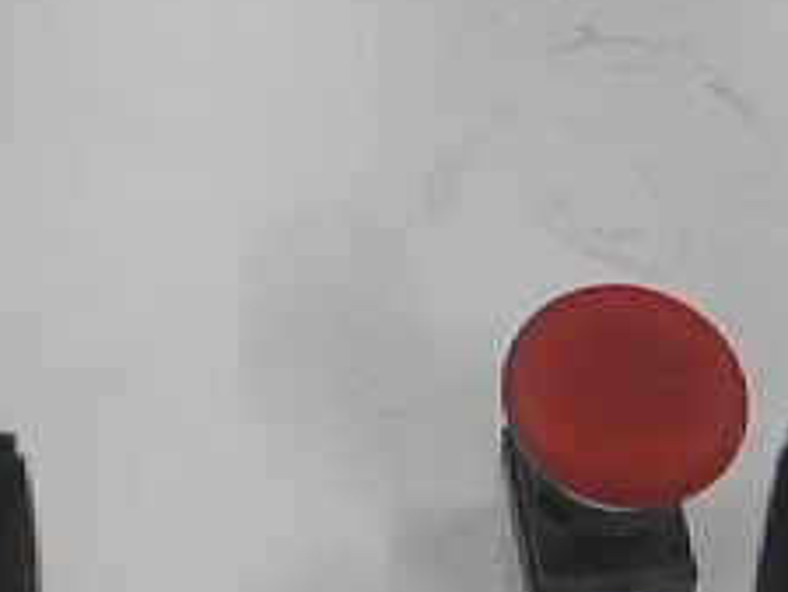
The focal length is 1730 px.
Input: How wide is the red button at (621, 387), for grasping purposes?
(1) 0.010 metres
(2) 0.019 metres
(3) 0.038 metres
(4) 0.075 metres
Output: (3)
